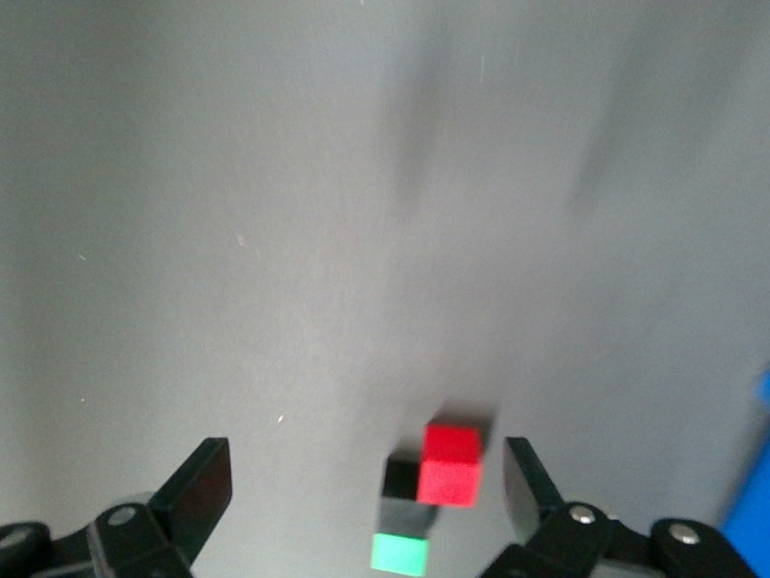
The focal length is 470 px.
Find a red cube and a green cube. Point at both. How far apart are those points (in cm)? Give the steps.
Red cube: at (450, 464), depth ~ 29.3 cm
Green cube: at (400, 554), depth ~ 32.4 cm
Difference in the image plane ~ 8.1 cm
Depth difference = 32.4 - 29.3 = 3.1 cm
Straight-line distance = sqrt(difference in the image plane**2 + depth difference**2) = sqrt(8.1**2 + 3.1**2) = 8.7 cm
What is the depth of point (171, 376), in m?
0.32
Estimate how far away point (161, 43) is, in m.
0.24
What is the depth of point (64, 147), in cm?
26.7
